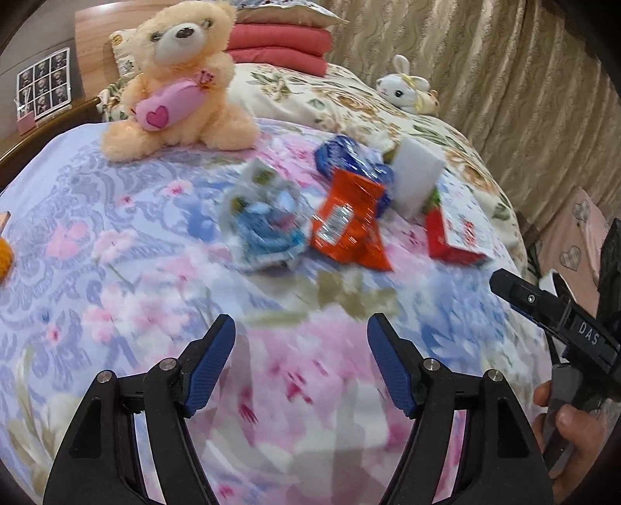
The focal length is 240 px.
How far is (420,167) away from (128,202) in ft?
0.925

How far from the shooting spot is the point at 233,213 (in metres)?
0.147

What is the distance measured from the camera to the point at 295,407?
10.8 centimetres

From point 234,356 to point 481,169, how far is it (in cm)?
65.6

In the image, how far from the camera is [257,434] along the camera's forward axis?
0.095 metres

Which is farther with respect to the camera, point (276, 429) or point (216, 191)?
point (216, 191)

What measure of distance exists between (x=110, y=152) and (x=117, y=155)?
1.2 centimetres

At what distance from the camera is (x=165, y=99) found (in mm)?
178

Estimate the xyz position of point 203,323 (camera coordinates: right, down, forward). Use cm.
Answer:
(-5.6, 4.0, 12.9)

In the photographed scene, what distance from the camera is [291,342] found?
0.133 meters

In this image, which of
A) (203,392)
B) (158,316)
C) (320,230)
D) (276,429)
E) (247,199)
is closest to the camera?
(203,392)

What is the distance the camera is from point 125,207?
0.173 meters

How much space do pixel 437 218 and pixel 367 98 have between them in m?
0.516

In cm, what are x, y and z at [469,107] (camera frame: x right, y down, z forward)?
(104.8, -90.3, 97.3)

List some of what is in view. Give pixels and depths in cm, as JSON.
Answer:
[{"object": "white block", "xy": [415, 181], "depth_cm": 21.3}, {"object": "orange foil packet", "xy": [347, 223], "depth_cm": 17.1}, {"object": "pale blue crumpled wrapper", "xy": [268, 225], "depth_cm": 14.7}, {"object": "teddy bear", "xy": [177, 78], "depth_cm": 17.6}, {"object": "red-and-white carton", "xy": [460, 239], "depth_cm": 19.6}, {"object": "dark blue bag", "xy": [349, 161], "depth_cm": 21.5}]

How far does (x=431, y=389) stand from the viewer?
0.059 m

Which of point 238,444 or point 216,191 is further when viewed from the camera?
point 216,191

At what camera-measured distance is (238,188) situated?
15.6 cm
